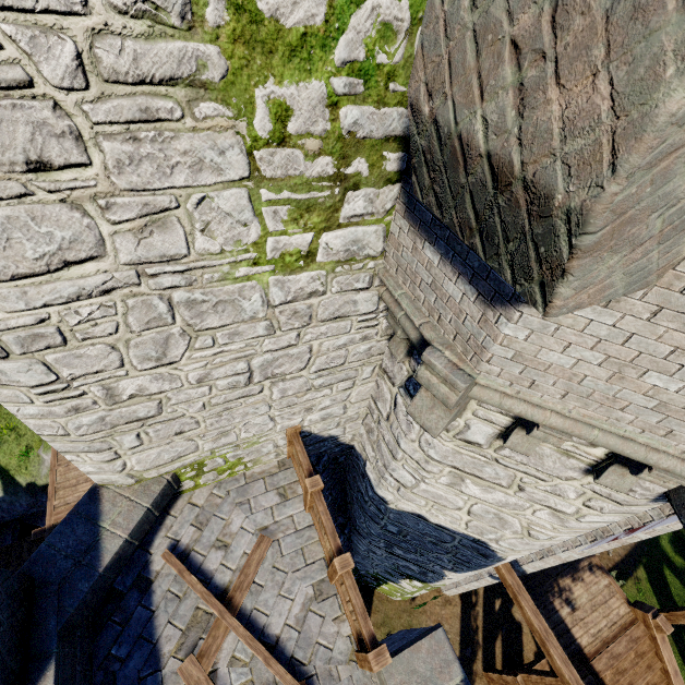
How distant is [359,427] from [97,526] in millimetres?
4655

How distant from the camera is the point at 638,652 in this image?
9.59 meters

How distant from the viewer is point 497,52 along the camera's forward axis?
1440mm

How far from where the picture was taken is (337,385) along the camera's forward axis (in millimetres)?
5737

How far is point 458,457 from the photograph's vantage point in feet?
16.6

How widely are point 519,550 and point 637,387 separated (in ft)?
18.1

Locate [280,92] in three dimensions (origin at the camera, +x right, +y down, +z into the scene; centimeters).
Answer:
(-42, -171, 239)

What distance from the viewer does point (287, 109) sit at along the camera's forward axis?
248cm

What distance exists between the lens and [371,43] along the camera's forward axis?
94.2 inches

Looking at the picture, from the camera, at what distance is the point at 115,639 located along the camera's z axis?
5028mm

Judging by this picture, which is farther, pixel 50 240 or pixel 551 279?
pixel 50 240

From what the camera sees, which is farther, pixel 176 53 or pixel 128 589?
pixel 128 589

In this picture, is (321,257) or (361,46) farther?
(321,257)

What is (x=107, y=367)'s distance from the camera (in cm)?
352

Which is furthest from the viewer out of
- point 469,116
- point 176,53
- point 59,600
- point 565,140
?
point 59,600

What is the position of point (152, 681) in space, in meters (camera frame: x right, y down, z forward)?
(-2.61, 4.64, 4.79)

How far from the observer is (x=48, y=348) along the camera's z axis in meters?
3.11

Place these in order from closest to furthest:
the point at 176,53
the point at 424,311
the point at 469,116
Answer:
the point at 469,116
the point at 176,53
the point at 424,311

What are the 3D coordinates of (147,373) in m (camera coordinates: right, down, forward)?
(-2.12, 0.34, 3.81)

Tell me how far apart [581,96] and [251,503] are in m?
6.91

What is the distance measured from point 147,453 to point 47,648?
2.33 m

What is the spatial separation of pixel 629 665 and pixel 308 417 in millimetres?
11684

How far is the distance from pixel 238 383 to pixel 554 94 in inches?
166
